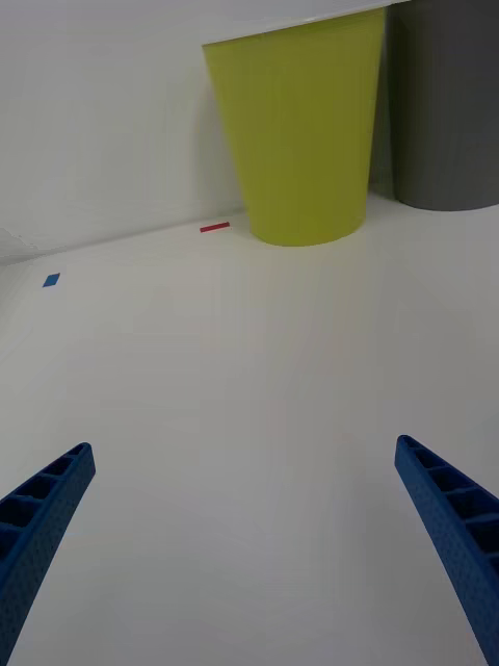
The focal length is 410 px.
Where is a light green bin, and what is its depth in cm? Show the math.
Position in the image: (301, 136)
Opposite edges: (293, 27), (338, 239)
Span in pixels = sqrt((338 - 293)^2 + (239 - 27)^2) = 217 px
Real span: about 23.2 cm
Depth = focal length * real span / span in pixels = 410 * 23.2 / 217 = 43.8 cm
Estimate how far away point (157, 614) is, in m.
0.212
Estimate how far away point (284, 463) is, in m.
0.271
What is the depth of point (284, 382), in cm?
33.3
